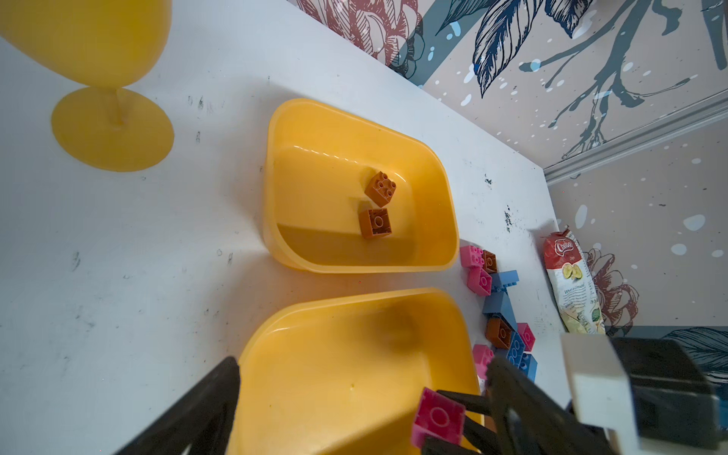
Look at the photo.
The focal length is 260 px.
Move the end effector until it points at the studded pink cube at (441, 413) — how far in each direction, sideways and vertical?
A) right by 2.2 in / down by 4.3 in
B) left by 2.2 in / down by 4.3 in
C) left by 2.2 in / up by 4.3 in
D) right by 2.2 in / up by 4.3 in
A)
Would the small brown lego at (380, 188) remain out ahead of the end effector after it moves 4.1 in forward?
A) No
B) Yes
B)
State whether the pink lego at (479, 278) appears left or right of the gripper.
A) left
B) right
B)
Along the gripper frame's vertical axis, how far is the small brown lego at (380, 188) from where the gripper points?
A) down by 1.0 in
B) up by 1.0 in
A)
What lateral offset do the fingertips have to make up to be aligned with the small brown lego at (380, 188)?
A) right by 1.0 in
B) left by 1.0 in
A)
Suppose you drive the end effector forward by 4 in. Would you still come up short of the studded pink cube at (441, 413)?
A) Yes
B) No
B)
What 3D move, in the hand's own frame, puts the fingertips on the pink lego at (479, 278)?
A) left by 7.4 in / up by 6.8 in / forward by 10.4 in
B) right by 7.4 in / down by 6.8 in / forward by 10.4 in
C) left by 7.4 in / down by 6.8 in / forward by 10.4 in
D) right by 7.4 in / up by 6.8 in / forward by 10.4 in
B)
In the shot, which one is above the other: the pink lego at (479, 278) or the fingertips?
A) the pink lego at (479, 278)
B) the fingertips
A)
